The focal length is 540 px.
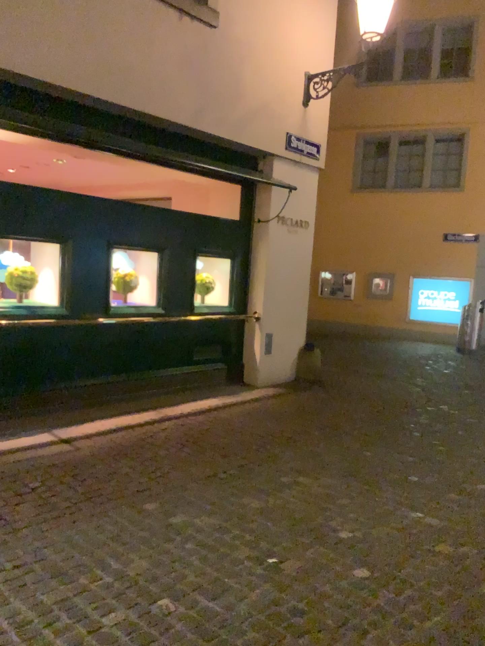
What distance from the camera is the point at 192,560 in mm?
2865

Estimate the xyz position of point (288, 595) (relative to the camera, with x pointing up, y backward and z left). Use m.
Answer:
(-1.33, -2.58, -0.22)

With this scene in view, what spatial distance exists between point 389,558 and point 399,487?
3.54ft

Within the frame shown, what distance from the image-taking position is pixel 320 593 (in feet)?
8.59

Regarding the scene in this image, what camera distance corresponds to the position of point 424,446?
194 inches

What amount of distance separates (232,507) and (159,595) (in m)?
1.07

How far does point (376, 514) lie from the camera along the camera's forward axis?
3.52 m

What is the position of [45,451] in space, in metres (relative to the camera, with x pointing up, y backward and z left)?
(-1.08, -4.32, 1.56)

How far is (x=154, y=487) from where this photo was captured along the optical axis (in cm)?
382

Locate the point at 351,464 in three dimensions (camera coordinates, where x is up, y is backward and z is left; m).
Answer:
(-1.22, -4.45, -0.90)

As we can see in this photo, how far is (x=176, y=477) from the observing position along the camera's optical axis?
4.03m

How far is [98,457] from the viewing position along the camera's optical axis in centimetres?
432

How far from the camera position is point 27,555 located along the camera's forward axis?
9.39 feet

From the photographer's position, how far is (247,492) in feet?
12.5
